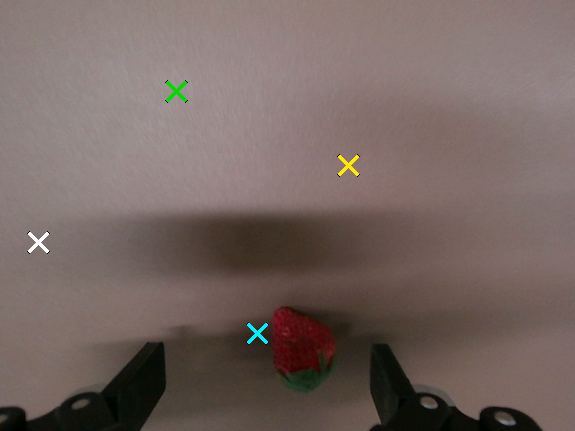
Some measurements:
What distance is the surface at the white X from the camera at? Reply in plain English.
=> The camera is separated from the surface at the white X by 152 mm.
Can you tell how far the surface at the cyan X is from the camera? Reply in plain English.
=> Looking through the camera, the surface at the cyan X is about 172 mm away.
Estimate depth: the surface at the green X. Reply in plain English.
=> The depth at the surface at the green X is 154 mm.
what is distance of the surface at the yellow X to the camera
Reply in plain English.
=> The distance from the camera to the surface at the yellow X is 170 mm.
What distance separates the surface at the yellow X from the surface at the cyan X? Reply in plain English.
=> The surface at the yellow X and the surface at the cyan X sit about 94 mm from each other.
